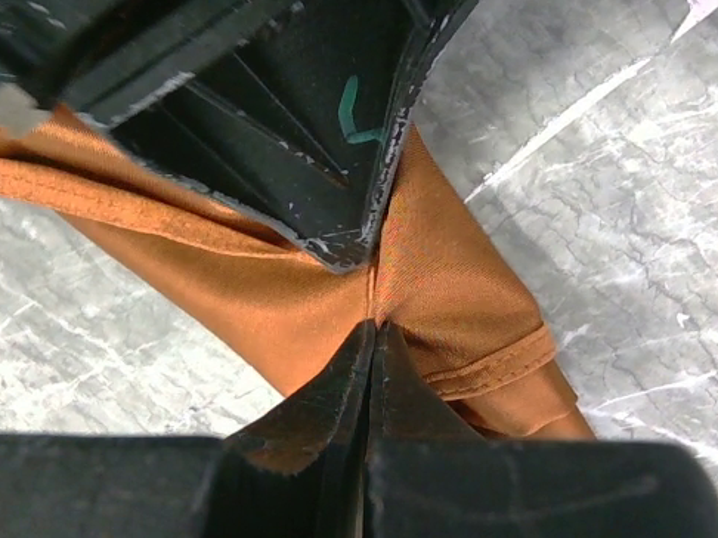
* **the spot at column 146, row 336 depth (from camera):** 8.2 in
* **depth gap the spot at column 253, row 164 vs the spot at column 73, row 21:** 2.0 in
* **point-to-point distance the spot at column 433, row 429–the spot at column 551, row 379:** 3.5 in
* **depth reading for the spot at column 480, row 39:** 6.4 in
